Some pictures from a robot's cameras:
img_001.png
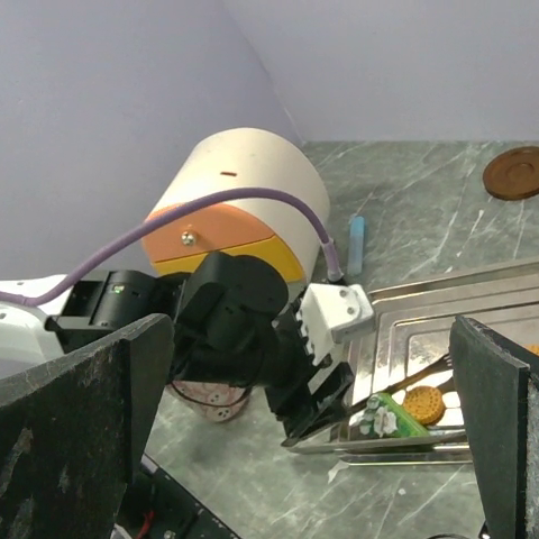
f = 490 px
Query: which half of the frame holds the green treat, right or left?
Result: right
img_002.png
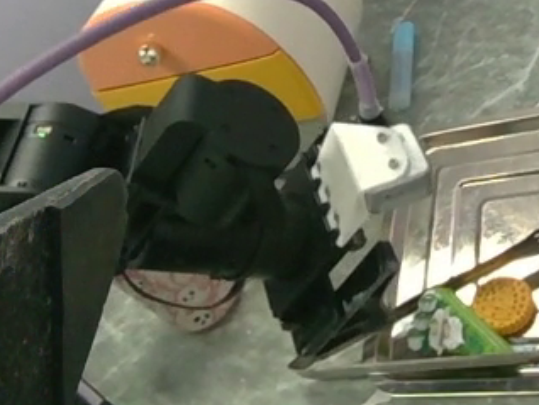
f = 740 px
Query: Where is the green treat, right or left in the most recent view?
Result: right
